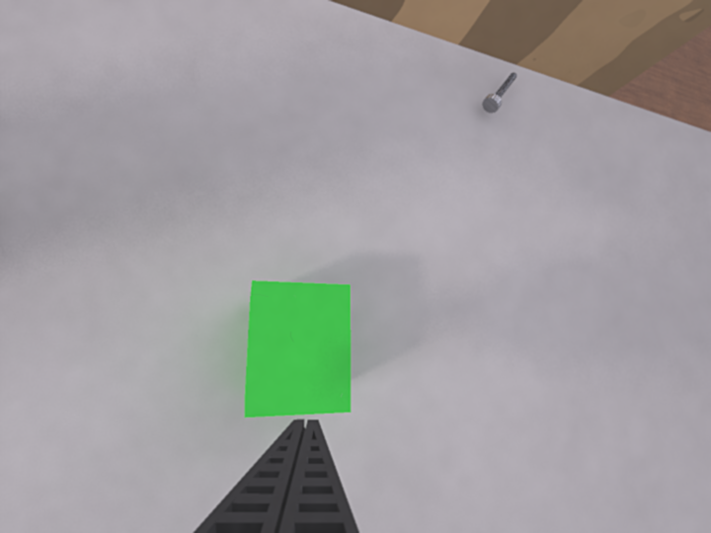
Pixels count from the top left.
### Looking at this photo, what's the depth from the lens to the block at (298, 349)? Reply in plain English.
Maybe 0.173 m.

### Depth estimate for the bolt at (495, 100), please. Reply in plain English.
That's 0.310 m.

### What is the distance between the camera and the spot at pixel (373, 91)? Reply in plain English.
Roughly 0.296 m from the viewpoint.

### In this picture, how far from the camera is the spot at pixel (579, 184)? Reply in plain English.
0.335 m, roughly.

